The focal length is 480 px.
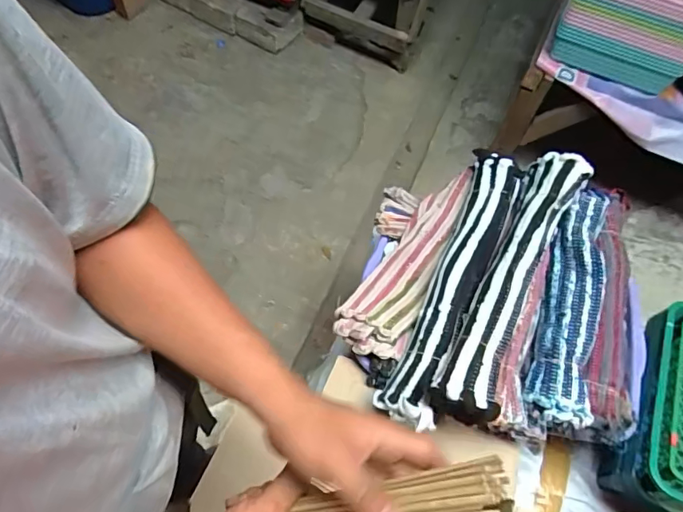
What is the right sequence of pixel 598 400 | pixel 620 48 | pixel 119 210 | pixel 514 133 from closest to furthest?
pixel 119 210 → pixel 598 400 → pixel 620 48 → pixel 514 133

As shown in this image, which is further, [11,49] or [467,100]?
[467,100]

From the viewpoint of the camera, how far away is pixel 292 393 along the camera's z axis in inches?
12.50

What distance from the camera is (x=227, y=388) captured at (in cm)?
33.8

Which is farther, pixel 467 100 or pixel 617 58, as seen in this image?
pixel 467 100

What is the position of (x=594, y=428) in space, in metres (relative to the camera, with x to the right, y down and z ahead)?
(0.339, 0.232, 0.640)

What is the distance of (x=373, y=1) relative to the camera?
1613 mm

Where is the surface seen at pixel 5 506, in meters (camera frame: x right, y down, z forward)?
(-0.155, 0.116, 0.221)

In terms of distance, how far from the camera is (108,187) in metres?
0.31

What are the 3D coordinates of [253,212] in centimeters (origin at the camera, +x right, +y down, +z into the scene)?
(-26.8, -13.2, 144.9)

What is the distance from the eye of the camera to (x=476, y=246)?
695 millimetres

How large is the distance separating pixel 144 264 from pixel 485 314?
1.396 feet

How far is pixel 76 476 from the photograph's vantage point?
270mm

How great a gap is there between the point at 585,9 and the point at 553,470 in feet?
3.56

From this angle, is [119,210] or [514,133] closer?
[119,210]

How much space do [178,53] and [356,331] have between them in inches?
55.57

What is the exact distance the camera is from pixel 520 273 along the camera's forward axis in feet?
2.08

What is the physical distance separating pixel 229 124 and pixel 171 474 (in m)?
1.32

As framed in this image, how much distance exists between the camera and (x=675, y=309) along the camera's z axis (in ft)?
2.58

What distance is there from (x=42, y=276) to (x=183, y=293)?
0.360 ft

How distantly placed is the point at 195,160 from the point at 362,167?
0.54 meters

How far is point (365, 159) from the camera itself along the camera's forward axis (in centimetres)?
163.8

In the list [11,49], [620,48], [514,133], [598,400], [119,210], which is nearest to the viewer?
[11,49]
